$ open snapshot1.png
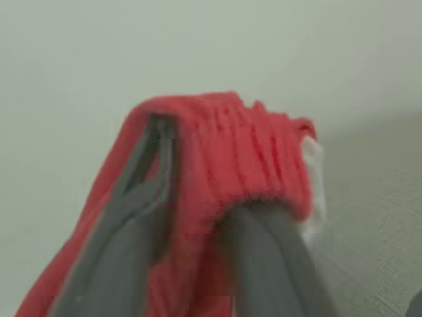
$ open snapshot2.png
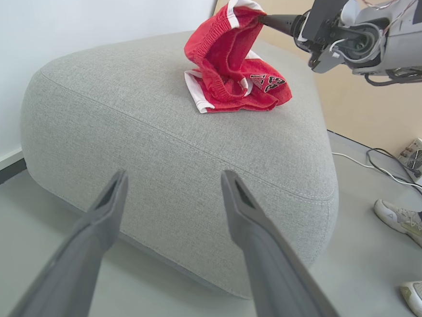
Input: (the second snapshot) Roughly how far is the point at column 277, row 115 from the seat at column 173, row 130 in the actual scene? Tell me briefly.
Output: Estimated: 191 mm.
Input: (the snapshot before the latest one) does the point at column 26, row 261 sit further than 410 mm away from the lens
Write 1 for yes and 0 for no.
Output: 1
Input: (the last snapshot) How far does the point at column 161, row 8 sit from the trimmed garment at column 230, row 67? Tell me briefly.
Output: 661 mm or so.
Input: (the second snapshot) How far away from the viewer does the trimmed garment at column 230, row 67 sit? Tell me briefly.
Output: Estimated at 381 mm.
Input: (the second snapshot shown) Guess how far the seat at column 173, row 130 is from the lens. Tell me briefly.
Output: Estimated at 328 mm.
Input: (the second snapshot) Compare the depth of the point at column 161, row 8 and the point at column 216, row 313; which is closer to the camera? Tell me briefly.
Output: The point at column 216, row 313, it seems.
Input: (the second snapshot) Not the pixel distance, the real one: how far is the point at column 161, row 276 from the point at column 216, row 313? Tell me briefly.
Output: 131 mm
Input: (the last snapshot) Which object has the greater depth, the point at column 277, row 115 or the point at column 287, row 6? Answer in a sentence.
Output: The point at column 287, row 6 is more distant.
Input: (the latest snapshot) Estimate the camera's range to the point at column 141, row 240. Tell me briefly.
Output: 393 mm from the camera.
